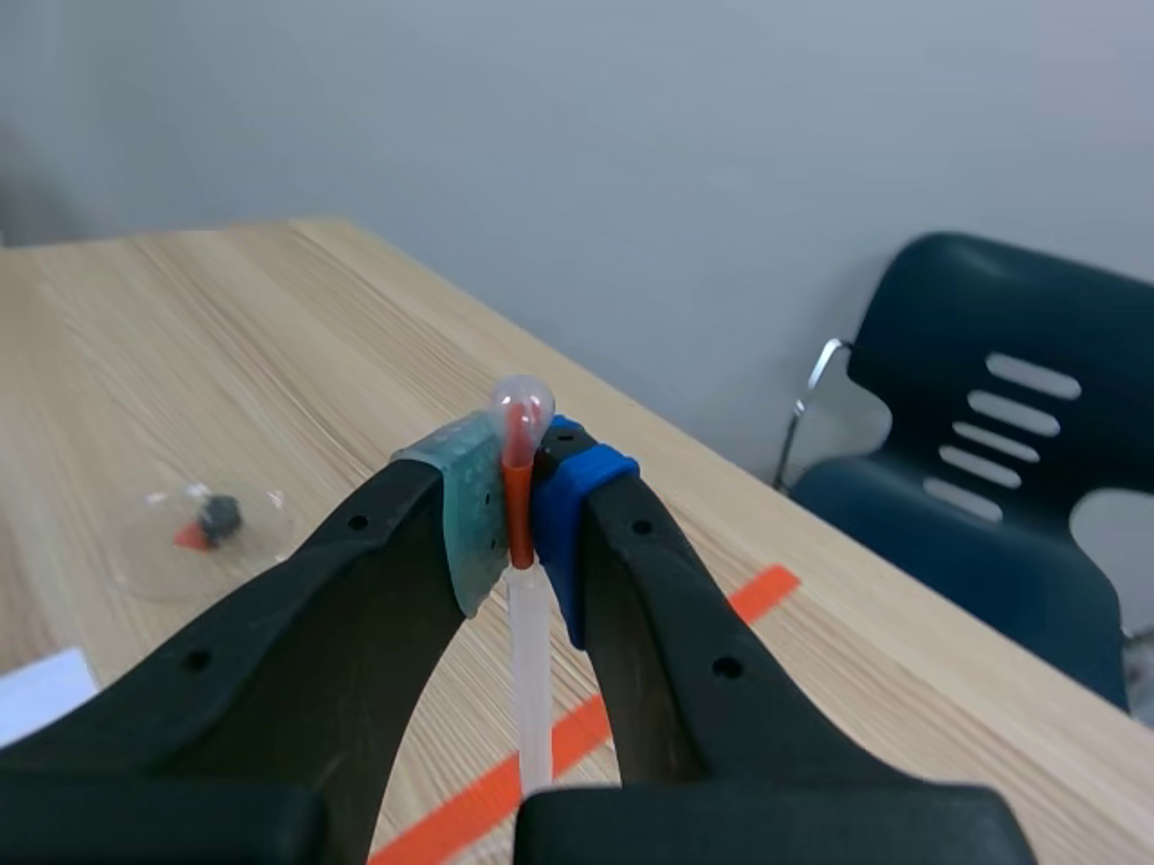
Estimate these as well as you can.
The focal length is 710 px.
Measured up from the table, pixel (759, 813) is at 245 millimetres.
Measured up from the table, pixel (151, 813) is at 240 millimetres.
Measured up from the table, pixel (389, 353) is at 0 millimetres.
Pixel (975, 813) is 246 millimetres above the table.
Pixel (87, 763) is 231 millimetres above the table.
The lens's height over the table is 286 millimetres.
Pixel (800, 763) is 237 millimetres above the table.
